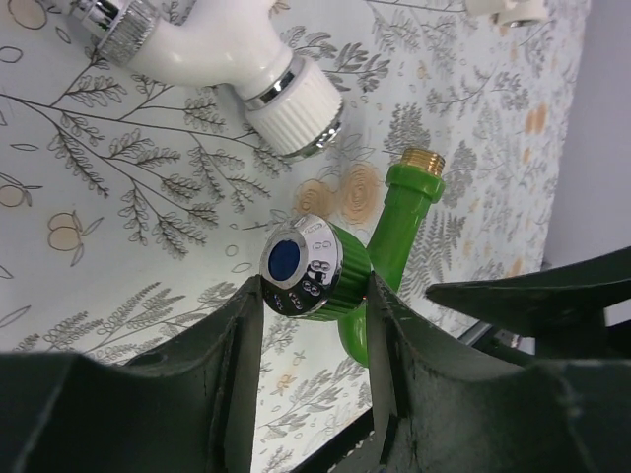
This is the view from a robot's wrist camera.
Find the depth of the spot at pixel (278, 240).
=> Around 0.138 metres.
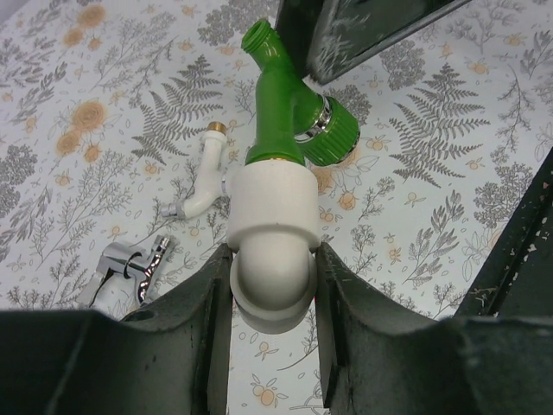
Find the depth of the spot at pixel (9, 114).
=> Around 0.436 metres.
